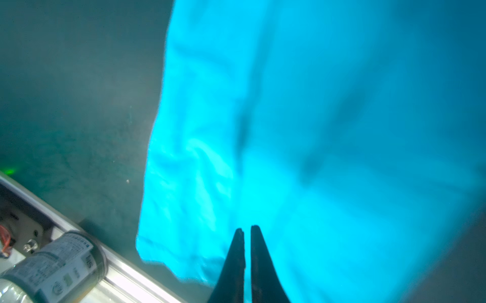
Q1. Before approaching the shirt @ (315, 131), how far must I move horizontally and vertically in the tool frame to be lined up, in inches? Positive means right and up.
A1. [2.2, 1.4]

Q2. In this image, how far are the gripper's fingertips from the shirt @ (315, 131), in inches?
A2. 3.5

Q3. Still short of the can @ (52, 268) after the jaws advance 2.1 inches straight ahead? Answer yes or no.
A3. no

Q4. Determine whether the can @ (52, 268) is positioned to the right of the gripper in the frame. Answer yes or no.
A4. no

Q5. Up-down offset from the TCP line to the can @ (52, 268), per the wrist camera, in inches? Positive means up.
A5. -3.8

